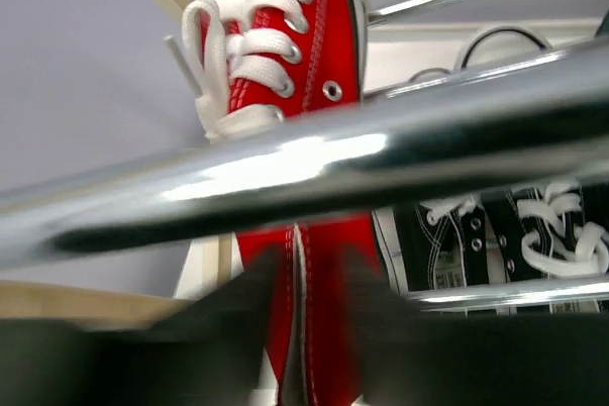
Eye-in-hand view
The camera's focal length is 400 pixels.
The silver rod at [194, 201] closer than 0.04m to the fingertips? No
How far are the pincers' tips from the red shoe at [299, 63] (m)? 0.077m.
